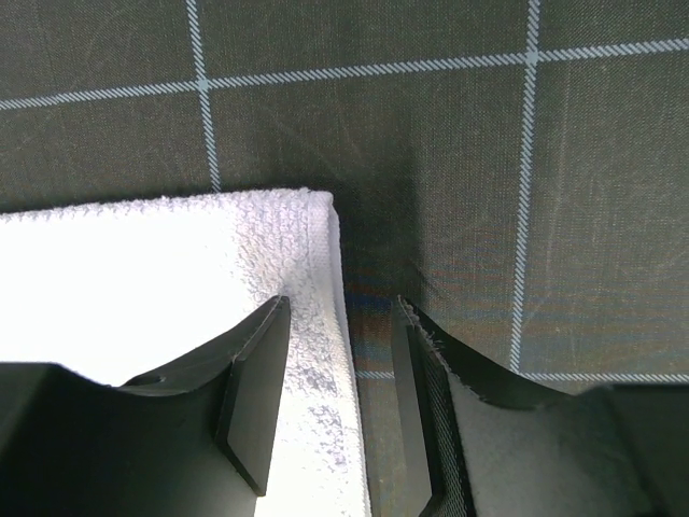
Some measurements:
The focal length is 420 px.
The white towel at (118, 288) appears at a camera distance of 15.8 cm.
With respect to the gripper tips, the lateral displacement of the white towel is 8.3 cm to the left.
